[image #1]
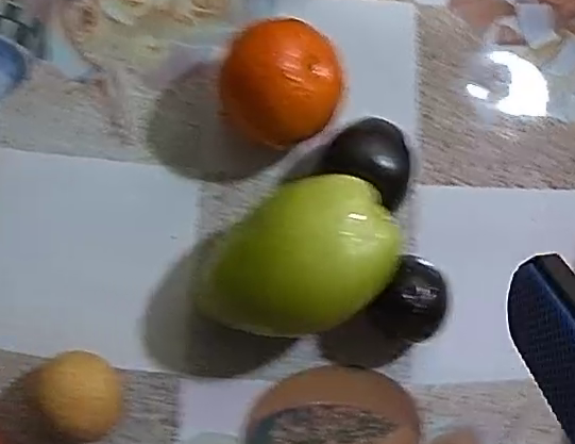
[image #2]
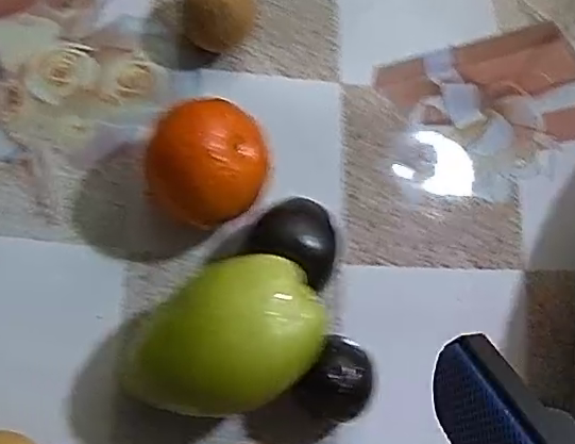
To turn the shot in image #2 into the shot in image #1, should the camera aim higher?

no

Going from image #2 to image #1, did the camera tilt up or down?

down

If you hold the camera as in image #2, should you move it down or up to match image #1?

down

